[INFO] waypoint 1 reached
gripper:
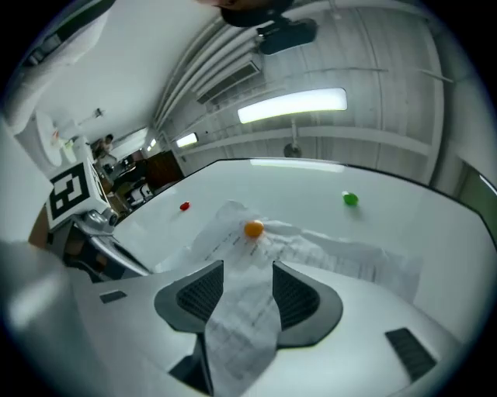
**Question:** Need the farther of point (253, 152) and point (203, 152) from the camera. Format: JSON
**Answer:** {"answer": "point (203, 152)"}

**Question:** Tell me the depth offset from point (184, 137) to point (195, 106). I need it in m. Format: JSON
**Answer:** {"answer_m": -0.60}

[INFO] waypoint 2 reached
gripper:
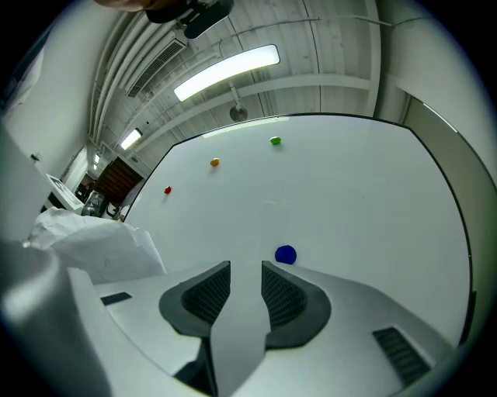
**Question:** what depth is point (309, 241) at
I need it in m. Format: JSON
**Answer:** {"answer_m": 0.15}

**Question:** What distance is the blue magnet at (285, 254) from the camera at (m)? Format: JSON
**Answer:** {"answer_m": 0.15}

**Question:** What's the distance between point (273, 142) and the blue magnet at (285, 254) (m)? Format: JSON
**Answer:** {"answer_m": 0.28}

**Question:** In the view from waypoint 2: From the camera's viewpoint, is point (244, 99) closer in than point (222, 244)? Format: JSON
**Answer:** {"answer": false}

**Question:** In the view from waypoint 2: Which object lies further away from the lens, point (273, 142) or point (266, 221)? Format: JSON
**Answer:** {"answer": "point (273, 142)"}

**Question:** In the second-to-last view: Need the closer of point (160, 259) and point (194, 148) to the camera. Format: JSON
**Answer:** {"answer": "point (160, 259)"}

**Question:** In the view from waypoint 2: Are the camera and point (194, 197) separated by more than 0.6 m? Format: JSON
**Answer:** {"answer": false}

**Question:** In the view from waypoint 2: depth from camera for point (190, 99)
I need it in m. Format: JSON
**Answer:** {"answer_m": 1.27}

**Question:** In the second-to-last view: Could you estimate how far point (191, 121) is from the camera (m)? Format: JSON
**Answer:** {"answer_m": 2.23}

